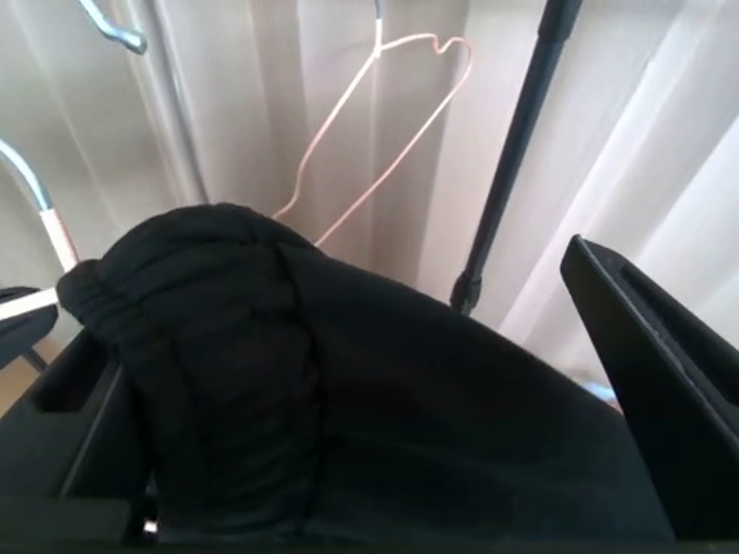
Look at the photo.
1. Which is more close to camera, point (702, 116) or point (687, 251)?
point (702, 116)
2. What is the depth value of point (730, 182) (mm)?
801 millimetres
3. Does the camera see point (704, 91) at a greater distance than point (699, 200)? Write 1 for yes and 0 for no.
0
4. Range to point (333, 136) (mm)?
808 millimetres
